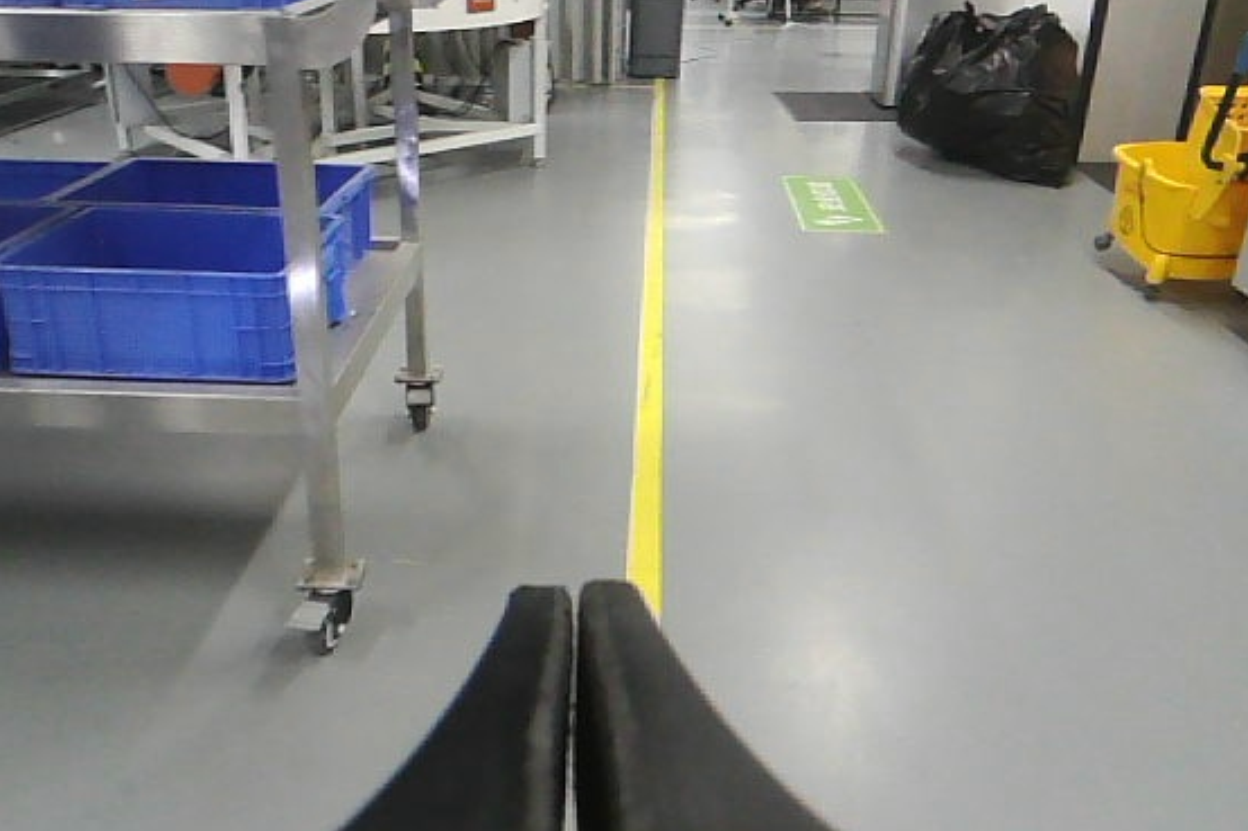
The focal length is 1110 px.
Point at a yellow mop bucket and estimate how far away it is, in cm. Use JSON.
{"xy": [1179, 212], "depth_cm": 292.8}
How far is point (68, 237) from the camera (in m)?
1.737
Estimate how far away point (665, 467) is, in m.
2.160
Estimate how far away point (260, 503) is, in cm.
202.3
